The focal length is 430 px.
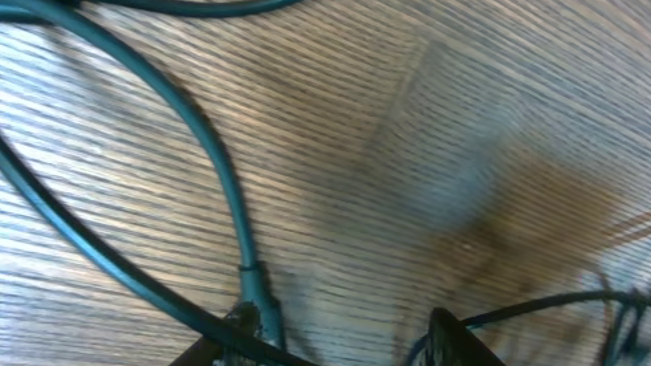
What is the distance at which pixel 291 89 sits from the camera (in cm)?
11.1

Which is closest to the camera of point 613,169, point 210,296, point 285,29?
point 285,29

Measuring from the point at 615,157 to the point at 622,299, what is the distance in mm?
71

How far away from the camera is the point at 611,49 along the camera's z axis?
0.435ft

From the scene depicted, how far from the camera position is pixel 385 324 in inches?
5.80

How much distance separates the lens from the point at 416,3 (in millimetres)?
111

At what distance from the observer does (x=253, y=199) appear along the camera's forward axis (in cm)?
11.9

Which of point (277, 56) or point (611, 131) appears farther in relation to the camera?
point (611, 131)

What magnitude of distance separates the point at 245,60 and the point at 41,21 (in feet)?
0.14

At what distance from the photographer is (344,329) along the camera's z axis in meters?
0.14

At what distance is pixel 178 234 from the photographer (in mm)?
117

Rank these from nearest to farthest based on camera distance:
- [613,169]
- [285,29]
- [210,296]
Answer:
[285,29] < [210,296] < [613,169]

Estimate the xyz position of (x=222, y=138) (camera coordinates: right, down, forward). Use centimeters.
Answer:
(-2.6, -1.1, 11.1)

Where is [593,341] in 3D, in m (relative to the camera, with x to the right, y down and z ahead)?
(0.119, 0.070, 0.184)

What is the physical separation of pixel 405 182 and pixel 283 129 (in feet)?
0.13

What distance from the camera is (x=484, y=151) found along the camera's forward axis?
133 millimetres

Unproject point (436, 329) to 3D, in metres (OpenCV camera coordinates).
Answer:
(0.022, 0.029, 0.085)

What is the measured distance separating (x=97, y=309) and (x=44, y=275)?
16mm

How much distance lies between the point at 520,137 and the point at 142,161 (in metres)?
0.11

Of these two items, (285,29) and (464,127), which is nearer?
(285,29)

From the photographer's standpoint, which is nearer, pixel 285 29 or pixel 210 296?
pixel 285 29

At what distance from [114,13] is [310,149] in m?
0.06

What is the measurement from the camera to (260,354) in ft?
0.30
